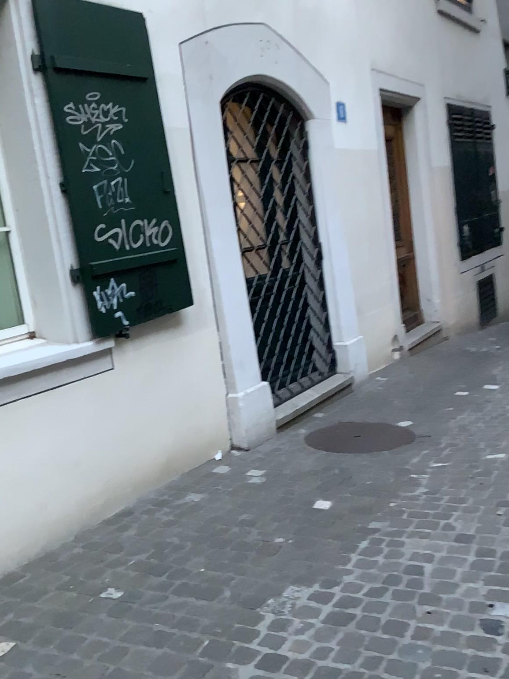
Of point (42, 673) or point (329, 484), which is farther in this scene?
point (329, 484)

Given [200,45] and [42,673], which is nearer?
[42,673]

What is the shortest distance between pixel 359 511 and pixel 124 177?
207 centimetres

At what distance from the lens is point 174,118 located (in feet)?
13.5

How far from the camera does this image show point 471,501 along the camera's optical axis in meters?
3.34

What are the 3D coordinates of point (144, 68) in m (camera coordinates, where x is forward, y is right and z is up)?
(3.82, -0.61, 1.49)

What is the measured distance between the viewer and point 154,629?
2.52 m

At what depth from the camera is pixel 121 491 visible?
3.74 meters

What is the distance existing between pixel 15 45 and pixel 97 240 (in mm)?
989

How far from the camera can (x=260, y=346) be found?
4.84m

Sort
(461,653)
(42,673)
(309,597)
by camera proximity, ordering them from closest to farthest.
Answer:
(461,653), (42,673), (309,597)

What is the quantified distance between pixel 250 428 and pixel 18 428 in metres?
1.81

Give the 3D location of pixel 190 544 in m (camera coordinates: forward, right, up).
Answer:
(3.19, -0.28, -0.91)

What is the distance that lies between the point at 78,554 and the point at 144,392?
1.00 metres

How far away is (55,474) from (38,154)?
1531 millimetres

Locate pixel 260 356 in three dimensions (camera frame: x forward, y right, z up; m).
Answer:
(4.84, 0.04, -0.11)

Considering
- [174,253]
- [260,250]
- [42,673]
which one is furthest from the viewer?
[260,250]

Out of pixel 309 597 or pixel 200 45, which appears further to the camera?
pixel 200 45

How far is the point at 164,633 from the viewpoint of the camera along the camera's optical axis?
249cm

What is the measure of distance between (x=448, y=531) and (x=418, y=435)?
150cm

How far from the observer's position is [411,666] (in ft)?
7.07

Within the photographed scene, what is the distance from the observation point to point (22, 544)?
3.17 meters

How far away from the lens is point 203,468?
423 centimetres
